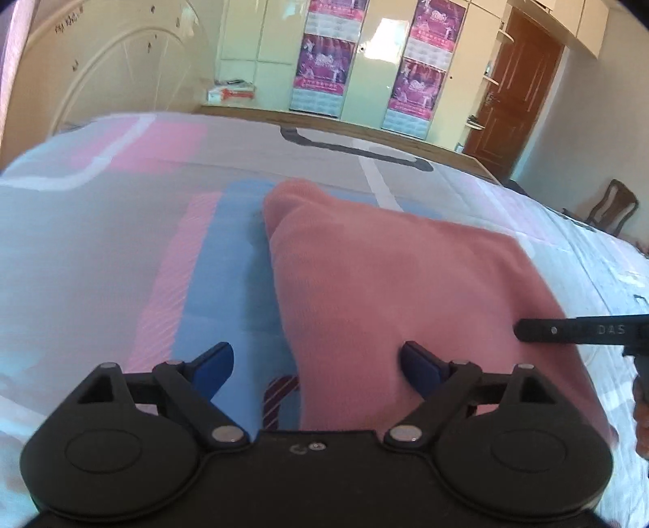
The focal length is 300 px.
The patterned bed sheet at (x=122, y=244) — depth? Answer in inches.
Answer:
Roughly 8 inches
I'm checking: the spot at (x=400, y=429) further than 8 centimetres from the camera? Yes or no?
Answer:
No
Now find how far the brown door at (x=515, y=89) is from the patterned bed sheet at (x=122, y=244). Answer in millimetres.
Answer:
Roughly 3642 millimetres
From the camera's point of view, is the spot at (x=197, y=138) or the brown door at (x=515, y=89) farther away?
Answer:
The brown door at (x=515, y=89)
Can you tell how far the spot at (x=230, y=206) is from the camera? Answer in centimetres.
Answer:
Roughly 26 centimetres
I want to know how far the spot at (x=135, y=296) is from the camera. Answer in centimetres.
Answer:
Roughly 17 centimetres
